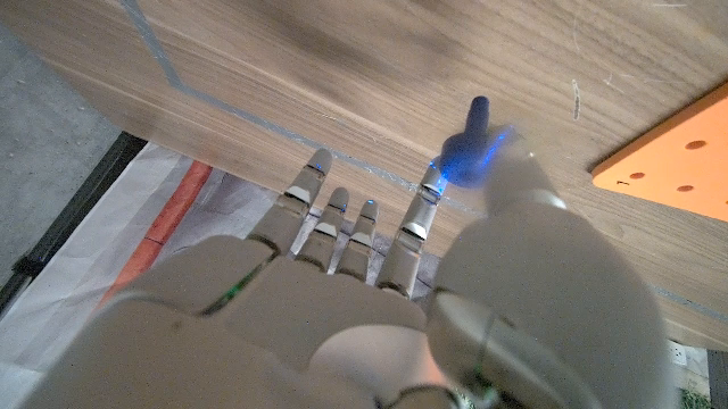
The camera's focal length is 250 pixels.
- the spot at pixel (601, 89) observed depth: 0.172 metres.
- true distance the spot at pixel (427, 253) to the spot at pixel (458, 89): 0.459 metres.
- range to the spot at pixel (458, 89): 0.204 metres.
